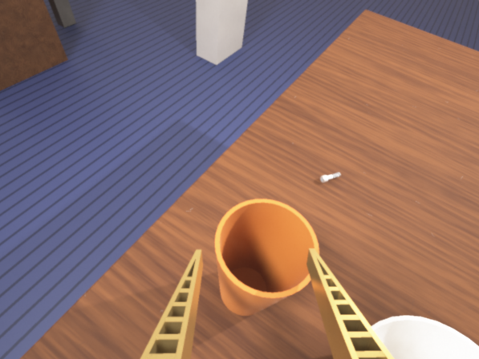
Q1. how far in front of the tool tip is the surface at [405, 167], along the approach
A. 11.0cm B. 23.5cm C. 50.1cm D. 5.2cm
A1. B. 23.5cm

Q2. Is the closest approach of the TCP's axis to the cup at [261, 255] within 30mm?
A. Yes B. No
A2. B. No

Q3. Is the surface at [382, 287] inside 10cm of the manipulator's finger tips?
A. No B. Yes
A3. A. No

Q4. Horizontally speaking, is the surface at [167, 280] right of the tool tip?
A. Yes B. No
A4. B. No

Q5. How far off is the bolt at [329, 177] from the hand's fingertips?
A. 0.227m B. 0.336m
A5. A. 0.227m

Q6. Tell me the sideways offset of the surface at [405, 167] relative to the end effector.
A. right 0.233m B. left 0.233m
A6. A. right 0.233m

